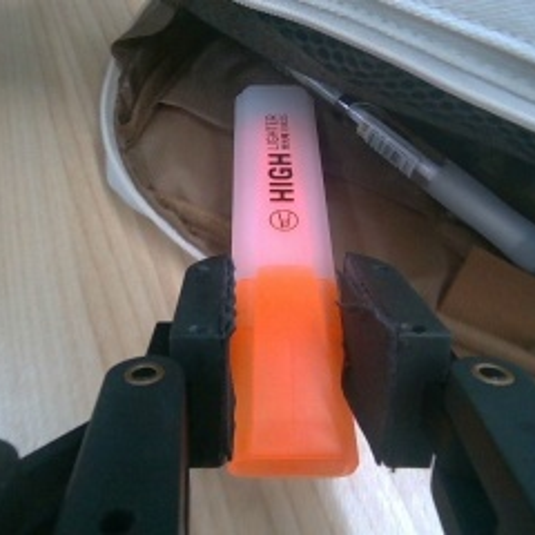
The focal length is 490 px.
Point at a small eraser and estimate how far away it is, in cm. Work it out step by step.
Position in the image: (500, 297)
Edge pixels: (486, 330), (517, 268)
Apparent size = √((517 - 486)² + (330 - 268)²) = 69 px
Actual size ≈ 2.0 cm
Depth = focal length · actual size / apparent size = 490 · 2.0 / 69 = 14.2 cm
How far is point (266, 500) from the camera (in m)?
0.124
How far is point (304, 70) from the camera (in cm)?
14.1
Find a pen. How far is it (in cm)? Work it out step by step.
Position in the image: (529, 246)
Edge pixels: (434, 197), (455, 168)
Apparent size = √((455 - 434)² + (197 - 168)²) = 36 px
Actual size ≈ 1.0 cm
Depth = focal length · actual size / apparent size = 490 · 1.0 / 36 = 13.6 cm
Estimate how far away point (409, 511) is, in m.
0.123
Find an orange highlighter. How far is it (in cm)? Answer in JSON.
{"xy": [295, 440], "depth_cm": 7.3}
